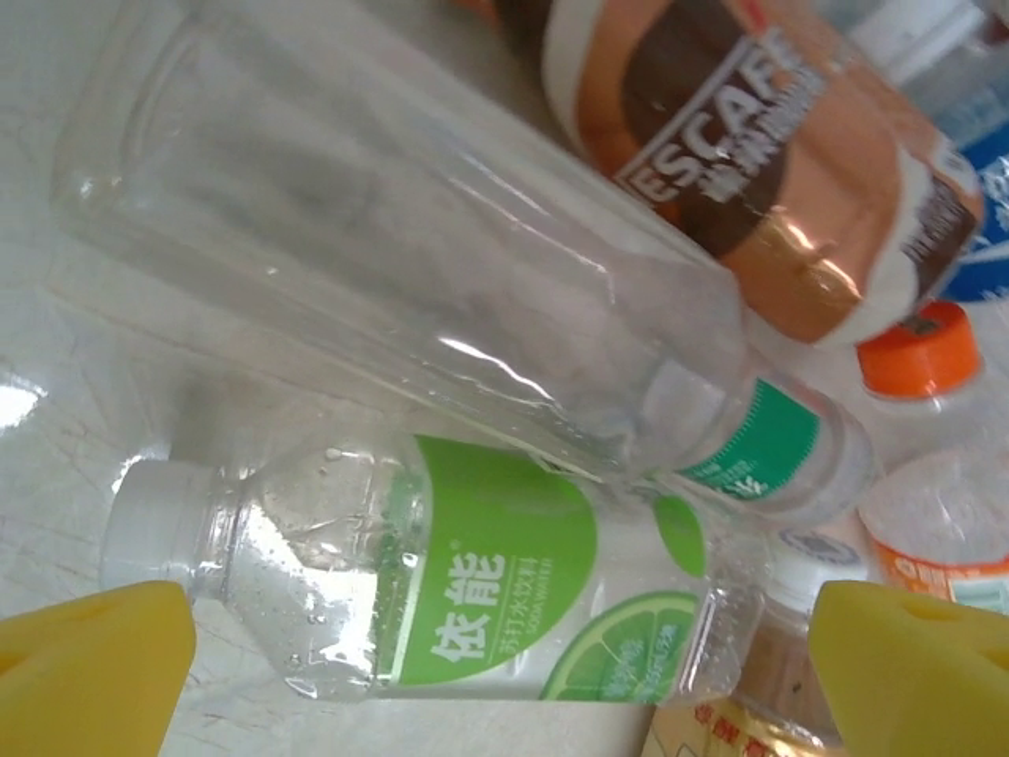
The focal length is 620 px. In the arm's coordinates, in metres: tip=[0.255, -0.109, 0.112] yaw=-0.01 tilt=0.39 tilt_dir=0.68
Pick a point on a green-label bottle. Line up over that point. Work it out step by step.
Green-label bottle: at (472, 592)
Going straight down, the gripper lands at: (422, 479)
Error right in the picture ≈ 0.008 m
Error up in the picture ≈ -0.024 m
Picture right, in the arm's axes = (cos(yaw), sin(yaw)) = (cos(-0.01), sin(-0.01)) = (1.000, -0.010)
Picture up, in the arm's axes = (-sin(yaw), cos(yaw)) = (0.010, 1.000)
Move = error right · picture right + error up · picture up = 0.008 · (1.000, -0.010) + (-0.024) · (0.010, 1.000) = (0.008, -0.024) m
New position = tip + move = (0.255, -0.109) + (0.008, -0.024) = (0.263, -0.133) m
Distance to move = √(0.008² + (-0.024)²) = 0.025 m
Lined up to begin with (within 0.02 m)? 0.025 ≥ 0.02, so no
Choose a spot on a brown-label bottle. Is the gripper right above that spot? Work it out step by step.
Brown-label bottle: at (757, 144)
Going straight down, the gripper lands at: (422, 479)
Error right in the picture ≈ 0.069 m
Error up in the picture ≈ 0.075 m
Picture right, in the arm's axes = (cos(yaw), sin(yaw)) = (cos(-0.01), sin(-0.01)) = (1.000, -0.010)
Picture up, in the arm's axes = (-sin(yaw), cos(yaw)) = (0.010, 1.000)
Move = error right · picture right + error up · picture up = 0.069 · (1.000, -0.010) + 0.075 · (0.010, 1.000) = (0.070, 0.074) m
New position = tip + move = (0.255, -0.109) + (0.070, 0.074) = (0.325, -0.035) m
Distance to move = √(0.070² + 0.074²) = 0.102 m
Lined up (within 0.02 m)? 0.102 ≥ 0.02, so no
